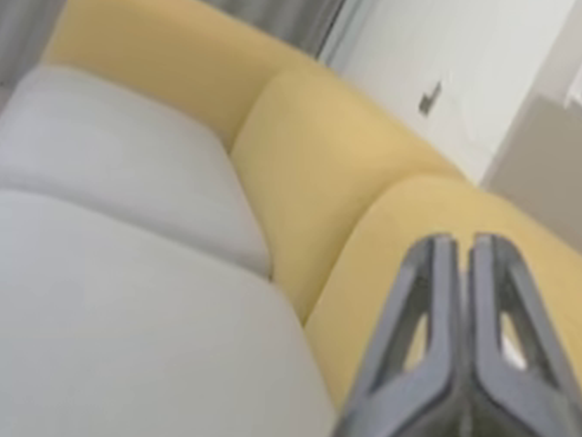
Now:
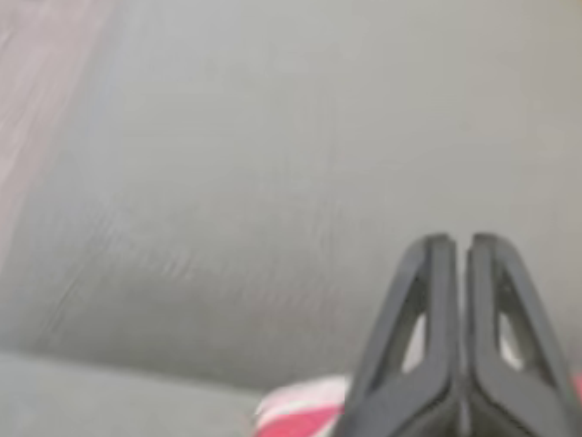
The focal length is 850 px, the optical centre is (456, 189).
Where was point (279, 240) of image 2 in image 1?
out of view
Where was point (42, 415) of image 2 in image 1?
out of view
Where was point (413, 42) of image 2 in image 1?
out of view
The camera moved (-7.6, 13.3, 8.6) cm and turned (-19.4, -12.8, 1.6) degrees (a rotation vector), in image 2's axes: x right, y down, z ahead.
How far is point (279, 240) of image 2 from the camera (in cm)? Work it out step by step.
Match in image 1: out of view, so can't triangulate
Estimated depth ≈ 47.7 cm
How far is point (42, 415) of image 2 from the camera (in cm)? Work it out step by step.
Match in image 1: out of view, so can't triangulate
Estimated depth ≈ 30.8 cm
